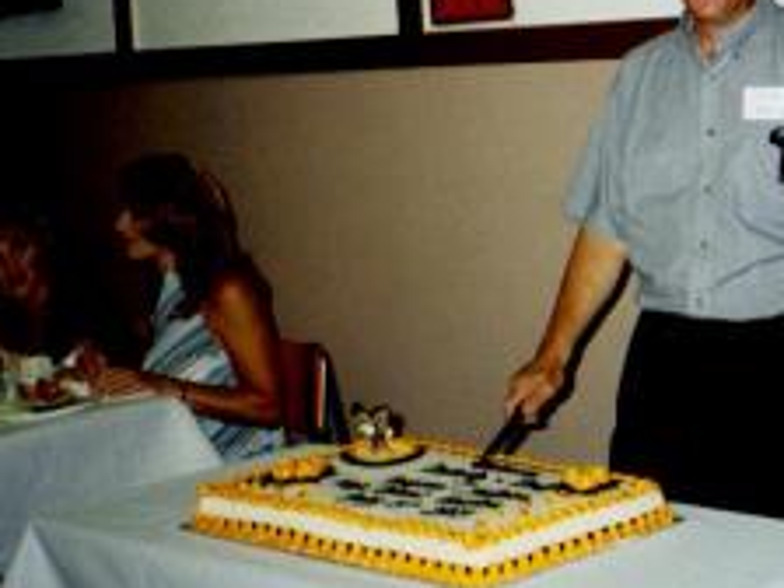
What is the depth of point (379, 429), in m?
2.428
